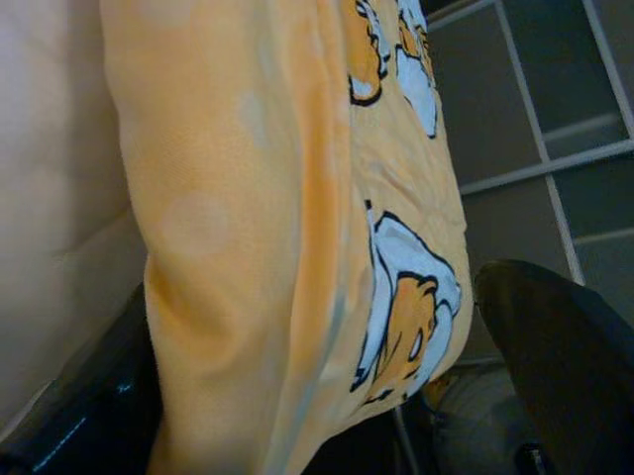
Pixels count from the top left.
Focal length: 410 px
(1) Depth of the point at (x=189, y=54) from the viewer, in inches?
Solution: About 2.9 in.
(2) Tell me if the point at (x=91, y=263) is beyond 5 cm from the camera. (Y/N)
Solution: Y
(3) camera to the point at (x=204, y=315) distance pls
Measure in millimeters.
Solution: Roughly 67 mm from the viewpoint.
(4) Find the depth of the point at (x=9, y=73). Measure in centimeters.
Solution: Roughly 9.7 cm from the viewpoint.
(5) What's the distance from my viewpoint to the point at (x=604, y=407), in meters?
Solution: The point at (x=604, y=407) sits about 0.062 m away.
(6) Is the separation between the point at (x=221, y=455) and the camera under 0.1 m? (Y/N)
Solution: Y
